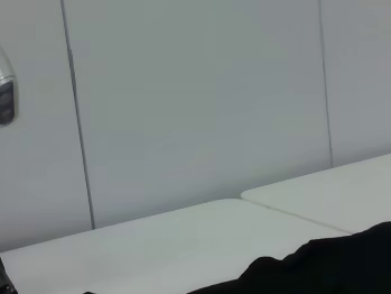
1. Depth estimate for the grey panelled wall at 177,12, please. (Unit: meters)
Around 0.878 meters.
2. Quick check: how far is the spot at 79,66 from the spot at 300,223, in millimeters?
About 323 millimeters apart.
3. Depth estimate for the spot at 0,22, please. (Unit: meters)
The camera is 0.774 meters from the spot at 0,22.
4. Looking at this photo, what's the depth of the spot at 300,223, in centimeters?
About 78.0 centimeters.
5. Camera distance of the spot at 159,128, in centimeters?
89.0 centimeters.
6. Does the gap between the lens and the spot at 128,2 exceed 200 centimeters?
nope
